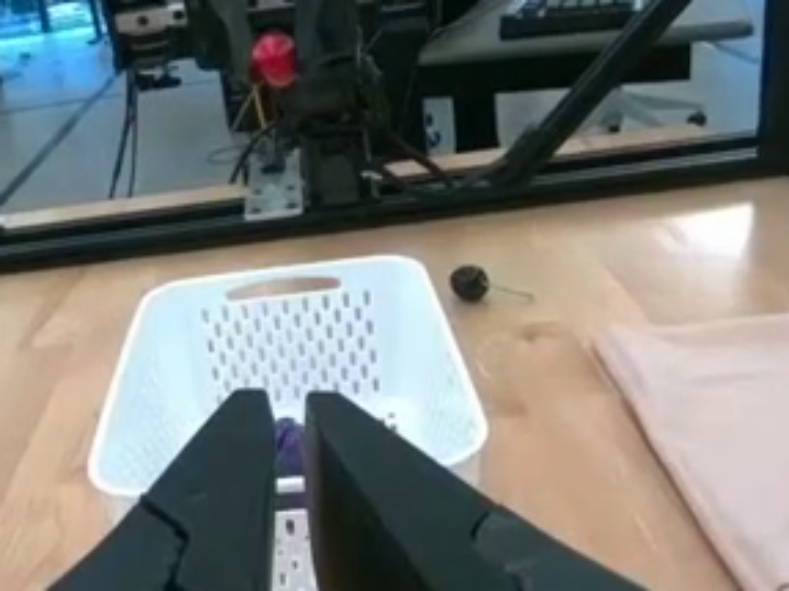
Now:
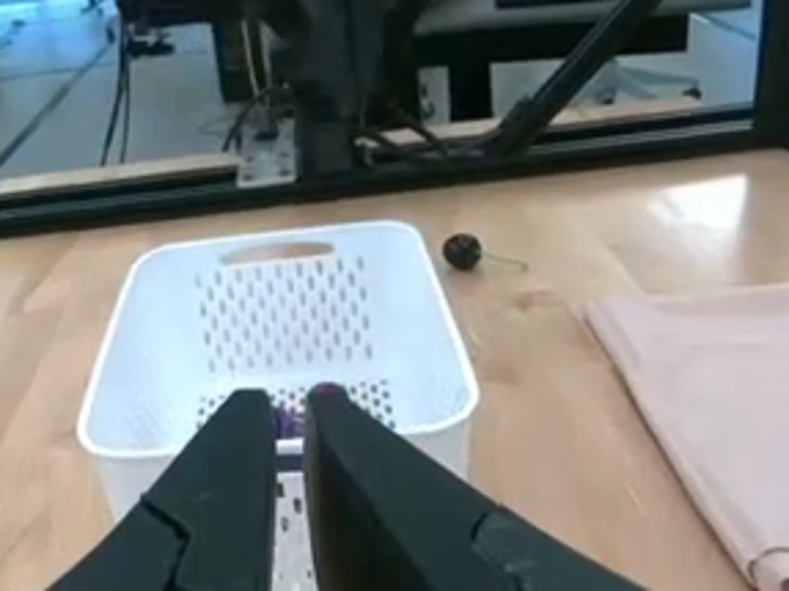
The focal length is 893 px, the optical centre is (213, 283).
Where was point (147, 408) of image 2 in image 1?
[156, 445]
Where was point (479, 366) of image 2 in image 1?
[487, 399]
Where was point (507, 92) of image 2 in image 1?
[512, 122]
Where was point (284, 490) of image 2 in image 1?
[292, 523]
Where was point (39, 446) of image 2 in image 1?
[50, 483]
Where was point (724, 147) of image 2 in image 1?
[729, 175]
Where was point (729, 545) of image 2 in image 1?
[743, 580]
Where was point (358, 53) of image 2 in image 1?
[363, 91]
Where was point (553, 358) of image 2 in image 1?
[562, 390]
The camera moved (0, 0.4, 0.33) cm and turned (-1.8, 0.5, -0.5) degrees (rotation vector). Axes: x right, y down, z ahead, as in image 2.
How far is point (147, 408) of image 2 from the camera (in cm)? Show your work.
In image 1: (156, 445)
Lens distortion: small
Without the rotation = (156, 445) rotated by (1.8, -0.5, 0.5) degrees = (147, 416)
Parallax in y = 416 − 408 = 8 px, too small to triangulate
Estimated depth ≈ 44.1 cm
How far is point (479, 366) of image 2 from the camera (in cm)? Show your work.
In image 1: (487, 399)
Lens distortion: small
Without the rotation = (487, 399) rotated by (1.8, -0.5, 0.5) degrees = (477, 373)
Parallax in y = 373 − 366 = 7 px, too small to triangulate
Estimated depth ≈ 48.9 cm
